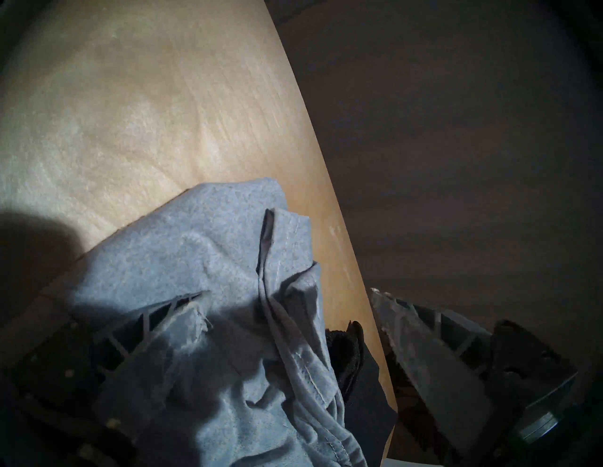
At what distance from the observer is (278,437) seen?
0.11m

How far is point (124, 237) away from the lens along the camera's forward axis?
9.0 cm

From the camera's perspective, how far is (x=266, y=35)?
0.21 meters

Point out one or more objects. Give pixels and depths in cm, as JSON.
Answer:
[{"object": "grey shorts", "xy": [212, 244], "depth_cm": 12.3}]

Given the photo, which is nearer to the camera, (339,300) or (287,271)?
(287,271)

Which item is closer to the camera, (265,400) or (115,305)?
(115,305)

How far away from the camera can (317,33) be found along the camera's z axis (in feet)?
1.97

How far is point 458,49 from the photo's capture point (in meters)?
0.48

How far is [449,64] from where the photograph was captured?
519 mm

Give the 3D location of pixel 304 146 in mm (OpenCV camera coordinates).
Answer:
(8, -95, 250)

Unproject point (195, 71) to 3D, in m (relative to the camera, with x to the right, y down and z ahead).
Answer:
(-0.067, -0.106, 0.136)

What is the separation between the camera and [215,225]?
0.417ft

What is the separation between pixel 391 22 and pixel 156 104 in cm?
71.8

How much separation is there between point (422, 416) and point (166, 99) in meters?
1.47

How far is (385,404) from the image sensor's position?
0.41 meters

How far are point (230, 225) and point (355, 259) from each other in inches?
10.16

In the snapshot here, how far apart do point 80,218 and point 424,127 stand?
2.617ft

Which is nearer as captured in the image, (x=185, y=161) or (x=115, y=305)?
(x=115, y=305)
